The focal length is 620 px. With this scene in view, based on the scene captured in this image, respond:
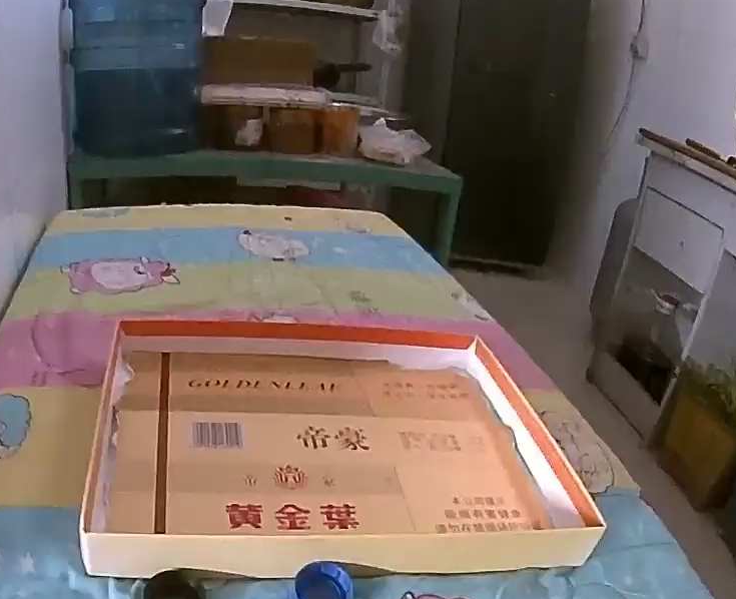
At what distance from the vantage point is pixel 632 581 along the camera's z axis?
348mm

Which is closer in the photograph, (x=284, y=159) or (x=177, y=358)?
(x=177, y=358)

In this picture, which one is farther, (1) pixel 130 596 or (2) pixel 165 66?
(2) pixel 165 66

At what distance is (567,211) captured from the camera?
258.4cm

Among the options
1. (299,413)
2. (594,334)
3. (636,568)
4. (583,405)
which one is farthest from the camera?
(594,334)

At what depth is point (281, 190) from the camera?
1.97m

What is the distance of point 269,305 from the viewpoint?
0.59 m

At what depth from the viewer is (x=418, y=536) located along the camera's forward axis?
11.79 inches

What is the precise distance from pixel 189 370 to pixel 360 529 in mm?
192

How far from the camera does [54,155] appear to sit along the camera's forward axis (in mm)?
925

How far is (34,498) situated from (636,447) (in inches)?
61.12

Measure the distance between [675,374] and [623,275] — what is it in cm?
33.1

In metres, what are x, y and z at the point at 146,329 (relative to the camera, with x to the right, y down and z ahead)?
(-0.170, 0.020, 0.457)

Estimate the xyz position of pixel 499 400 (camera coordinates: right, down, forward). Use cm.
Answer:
(10.6, 7.5, 48.5)

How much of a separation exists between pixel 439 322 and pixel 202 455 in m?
0.33

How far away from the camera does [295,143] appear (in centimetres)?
128.4

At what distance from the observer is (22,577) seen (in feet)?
0.81
